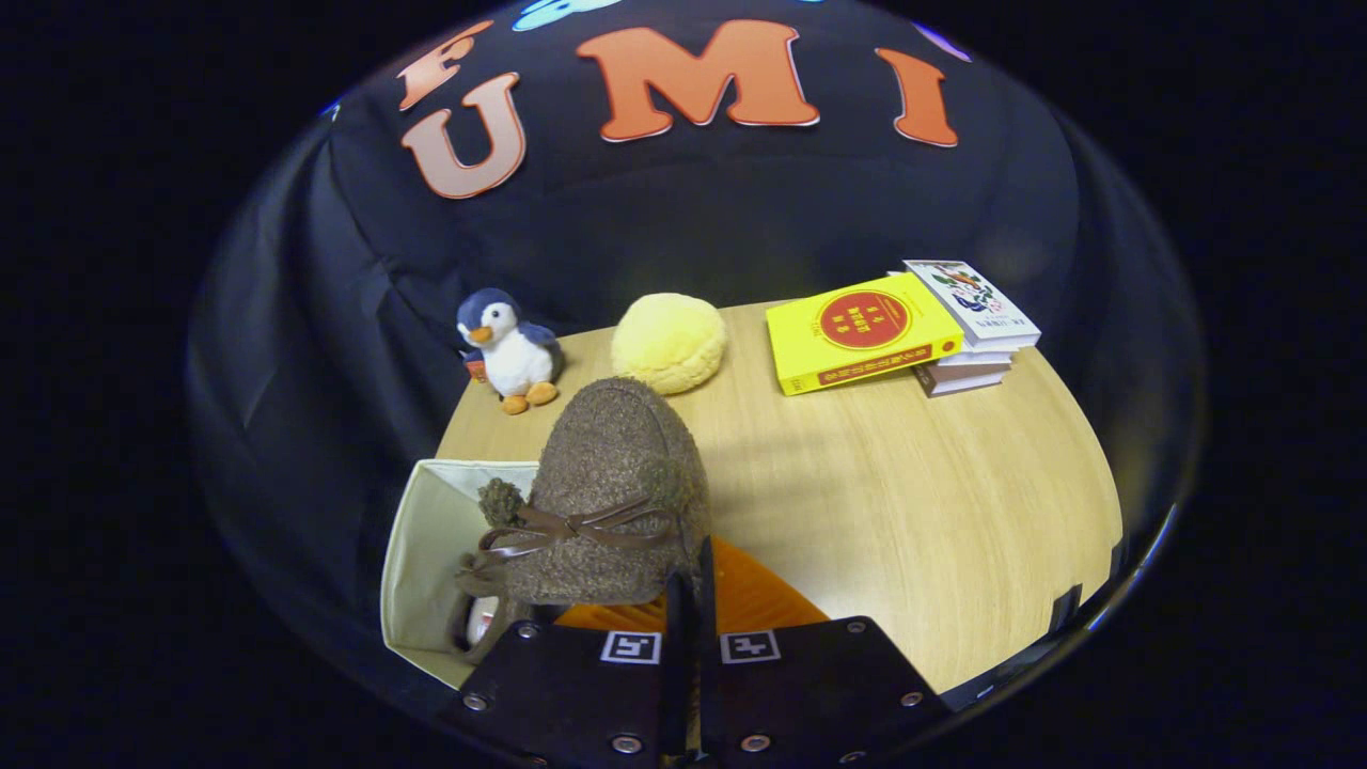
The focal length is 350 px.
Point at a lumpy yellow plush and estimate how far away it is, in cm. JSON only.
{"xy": [671, 329], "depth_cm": 44.7}
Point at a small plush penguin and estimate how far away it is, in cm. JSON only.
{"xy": [519, 348], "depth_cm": 50.3}
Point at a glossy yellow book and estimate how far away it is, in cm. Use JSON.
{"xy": [866, 329], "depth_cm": 43.7}
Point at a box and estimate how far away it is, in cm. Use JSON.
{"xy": [439, 530], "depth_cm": 27.8}
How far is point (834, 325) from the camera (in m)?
0.470
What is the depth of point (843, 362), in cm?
42.1
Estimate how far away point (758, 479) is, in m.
0.396
